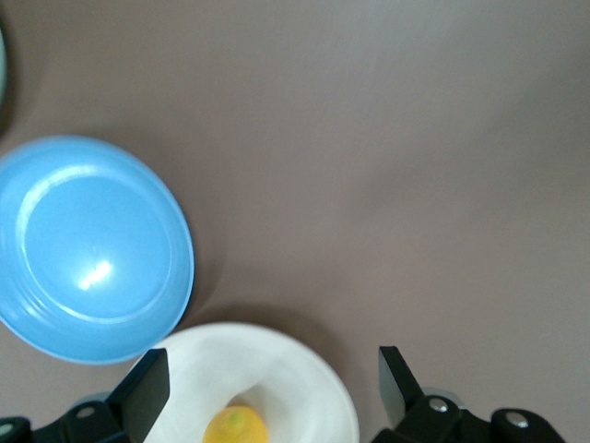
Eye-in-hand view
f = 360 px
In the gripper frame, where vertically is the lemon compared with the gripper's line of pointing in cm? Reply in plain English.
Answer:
In the eye-in-hand camera, the up/down gap between the gripper's aim and the lemon is 12.8 centimetres down.
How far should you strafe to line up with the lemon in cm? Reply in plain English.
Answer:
The arm's lateral step to align the jaws with the lemon is 3.9 centimetres left.
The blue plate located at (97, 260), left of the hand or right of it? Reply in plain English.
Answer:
The blue plate located at (97, 260) is positioned to the gripper's left.
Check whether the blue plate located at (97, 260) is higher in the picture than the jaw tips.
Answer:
Yes.
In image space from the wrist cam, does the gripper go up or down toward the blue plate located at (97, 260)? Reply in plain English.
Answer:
Seen from the hand camera, aiming at the blue plate located at (97, 260) calls for a shift up.
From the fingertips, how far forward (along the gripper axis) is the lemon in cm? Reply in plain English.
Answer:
Along where the gripper points, the separation between its tips and the lemon is 12.7 centimetres.
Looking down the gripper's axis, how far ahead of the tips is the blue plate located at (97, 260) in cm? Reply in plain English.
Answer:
Along the tool axis, the blue plate located at (97, 260) sits beyond the tool tip by 14.6 centimetres.
